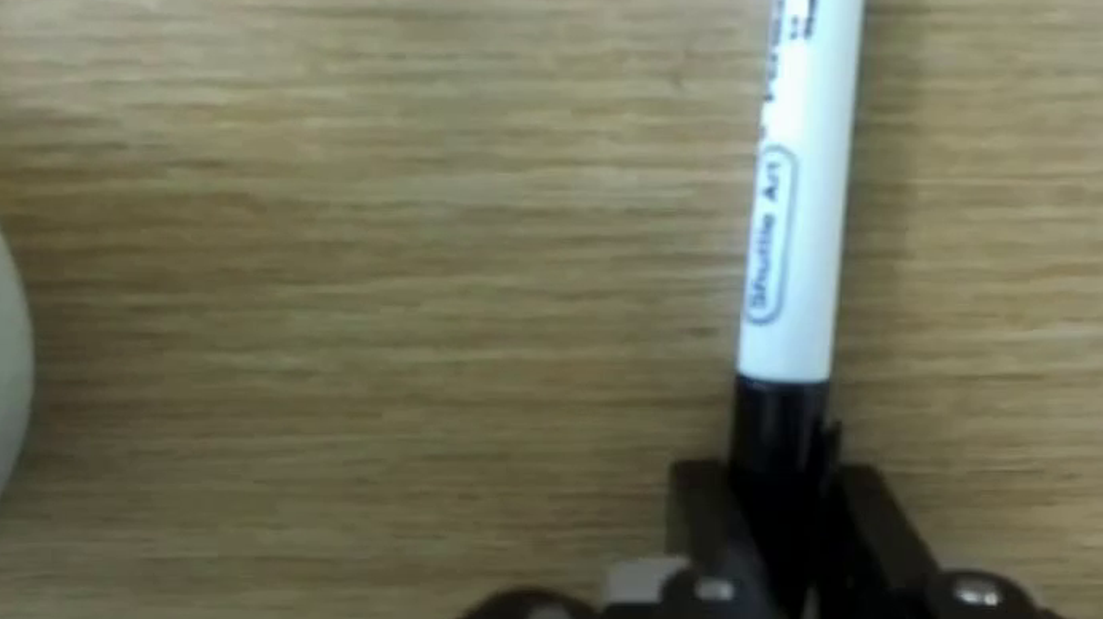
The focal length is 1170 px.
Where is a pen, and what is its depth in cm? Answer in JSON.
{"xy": [783, 441], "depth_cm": 15.5}
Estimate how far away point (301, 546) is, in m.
0.167
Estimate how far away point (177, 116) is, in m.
0.153
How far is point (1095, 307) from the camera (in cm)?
16.3
